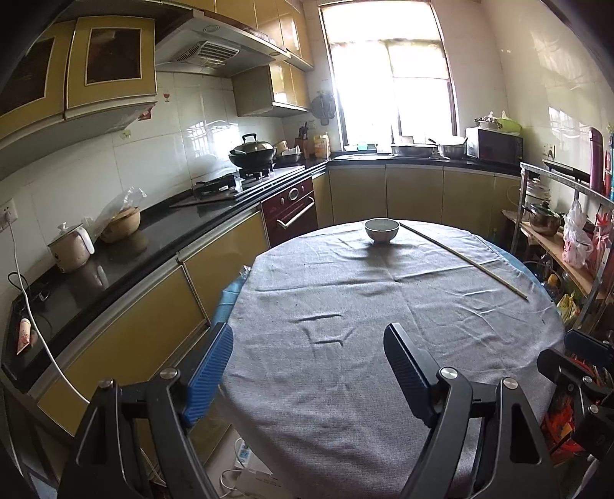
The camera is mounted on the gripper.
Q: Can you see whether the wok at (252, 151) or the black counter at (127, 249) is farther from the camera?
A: Looks like the wok.
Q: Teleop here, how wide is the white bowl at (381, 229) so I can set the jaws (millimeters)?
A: Best guess: 102 mm.
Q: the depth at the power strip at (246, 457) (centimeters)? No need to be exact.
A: The camera is 62 cm from the power strip at (246, 457).
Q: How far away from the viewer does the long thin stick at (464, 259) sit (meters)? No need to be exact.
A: The camera is 0.58 m from the long thin stick at (464, 259).
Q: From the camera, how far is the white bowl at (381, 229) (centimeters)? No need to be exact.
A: The depth is 74 cm.
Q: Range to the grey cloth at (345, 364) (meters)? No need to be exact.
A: Roughly 0.36 m from the viewpoint.
